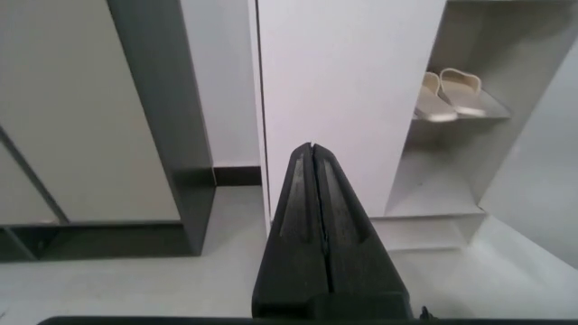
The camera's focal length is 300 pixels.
Straight-line distance, the white slippers at [452, 93] to the spot at pixel [419, 295], in millimetres? Answer in JSON. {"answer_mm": 432}
Using depth, how far is the spot at pixel [17, 150] from the spot at pixel [305, 122], in millimetres? Answer in JSON. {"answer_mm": 487}
Give the 3D distance separating the spot at pixel [486, 32] and the spot at pixel [437, 143]. In millimetres, please. Answer in JSON. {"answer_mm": 278}
Okay, the white slippers at [452, 93] versus the spot at pixel [17, 150]: which one's closer to the camera? Answer in JSON. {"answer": "spot at pixel [17, 150]"}
Roughly how far is the spot at pixel [410, 219] from the spot at pixel [201, 171] in the actual scene, in millimetres? Answer in JSON. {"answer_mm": 531}
Let me know the depth of the spot at pixel [305, 122]. In millimetres, please. Answer in JSON. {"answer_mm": 484}
From where the camera stands, is the spot at pixel [486, 32] or the spot at pixel [410, 219] closer? Answer in JSON. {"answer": "spot at pixel [486, 32]"}
